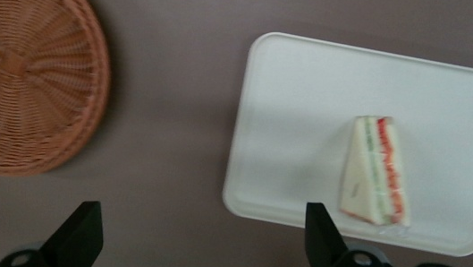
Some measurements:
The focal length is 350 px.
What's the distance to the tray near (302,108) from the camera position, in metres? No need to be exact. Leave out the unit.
0.48

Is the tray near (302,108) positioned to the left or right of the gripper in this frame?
right

